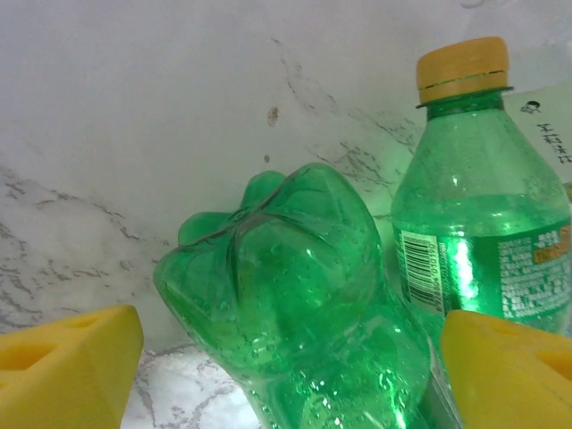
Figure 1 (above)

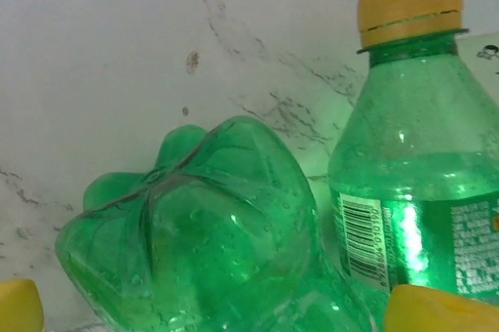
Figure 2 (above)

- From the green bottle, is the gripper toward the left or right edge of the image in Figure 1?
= left
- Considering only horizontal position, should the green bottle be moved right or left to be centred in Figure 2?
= left
